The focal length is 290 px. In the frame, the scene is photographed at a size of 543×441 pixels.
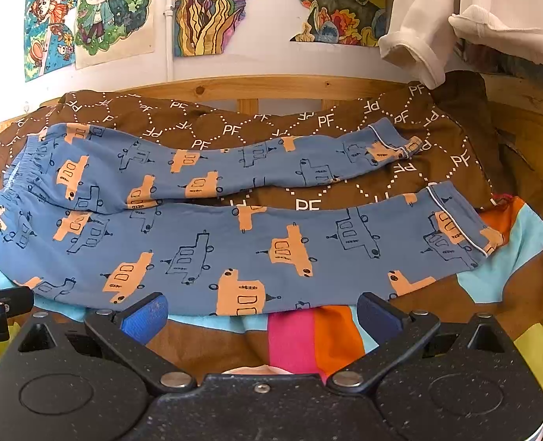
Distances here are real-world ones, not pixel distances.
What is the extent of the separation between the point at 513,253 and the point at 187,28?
2.676ft

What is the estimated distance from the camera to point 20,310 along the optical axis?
139 millimetres

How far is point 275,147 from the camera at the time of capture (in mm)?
483

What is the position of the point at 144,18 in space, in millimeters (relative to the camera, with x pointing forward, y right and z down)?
(602, -340, -552)

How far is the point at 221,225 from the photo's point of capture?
1.190ft

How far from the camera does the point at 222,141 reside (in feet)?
1.89

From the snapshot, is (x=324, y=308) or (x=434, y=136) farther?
(x=434, y=136)

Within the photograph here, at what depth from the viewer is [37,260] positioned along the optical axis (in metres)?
0.27

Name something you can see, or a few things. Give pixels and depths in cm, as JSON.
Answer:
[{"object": "wall", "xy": [265, 36], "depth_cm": 63.8}]

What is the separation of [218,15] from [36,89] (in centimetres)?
66.6

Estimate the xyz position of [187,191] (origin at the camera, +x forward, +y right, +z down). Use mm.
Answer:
(386, -113, -39)

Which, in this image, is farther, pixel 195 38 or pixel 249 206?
pixel 195 38

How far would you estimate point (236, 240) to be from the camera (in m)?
0.35

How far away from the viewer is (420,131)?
43.9cm

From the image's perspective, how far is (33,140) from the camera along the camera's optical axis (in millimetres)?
368

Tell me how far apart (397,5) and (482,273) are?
49.0 cm

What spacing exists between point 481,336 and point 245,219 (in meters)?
0.31

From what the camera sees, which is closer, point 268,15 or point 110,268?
point 110,268
